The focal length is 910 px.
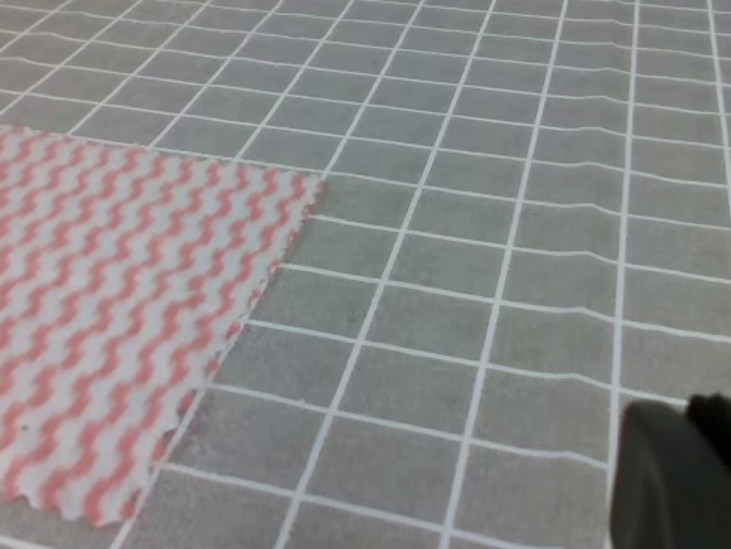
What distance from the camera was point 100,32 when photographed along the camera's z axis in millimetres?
588

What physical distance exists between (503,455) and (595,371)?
57mm

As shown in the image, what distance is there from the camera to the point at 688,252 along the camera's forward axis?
39.9cm

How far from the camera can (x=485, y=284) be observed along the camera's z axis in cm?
37.8

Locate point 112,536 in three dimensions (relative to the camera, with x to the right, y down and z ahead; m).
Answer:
(-0.077, 0.080, 0.275)

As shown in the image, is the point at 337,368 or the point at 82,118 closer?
the point at 337,368

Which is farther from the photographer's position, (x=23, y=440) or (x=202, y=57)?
(x=202, y=57)

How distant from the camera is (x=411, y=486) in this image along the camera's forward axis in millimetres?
292

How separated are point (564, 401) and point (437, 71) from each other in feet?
0.912

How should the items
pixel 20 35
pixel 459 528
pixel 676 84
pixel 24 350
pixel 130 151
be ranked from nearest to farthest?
1. pixel 459 528
2. pixel 24 350
3. pixel 130 151
4. pixel 676 84
5. pixel 20 35

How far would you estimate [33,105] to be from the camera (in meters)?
0.502

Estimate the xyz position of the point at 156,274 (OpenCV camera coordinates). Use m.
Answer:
(-0.087, 0.000, 0.377)

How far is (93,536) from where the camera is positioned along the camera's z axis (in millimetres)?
276

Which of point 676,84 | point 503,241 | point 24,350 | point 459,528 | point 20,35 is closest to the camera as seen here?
point 459,528

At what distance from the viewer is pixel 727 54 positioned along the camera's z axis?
0.564m

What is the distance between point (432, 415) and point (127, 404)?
10.7 cm

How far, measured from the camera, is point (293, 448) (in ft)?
0.997

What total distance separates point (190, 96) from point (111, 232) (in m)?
0.142

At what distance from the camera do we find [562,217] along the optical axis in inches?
16.52

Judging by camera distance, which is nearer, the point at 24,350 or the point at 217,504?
the point at 217,504

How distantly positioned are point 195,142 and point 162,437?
20.9 cm

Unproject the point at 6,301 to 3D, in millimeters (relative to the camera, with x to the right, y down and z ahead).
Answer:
(-144, 11, 362)

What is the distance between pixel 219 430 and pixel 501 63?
0.333m
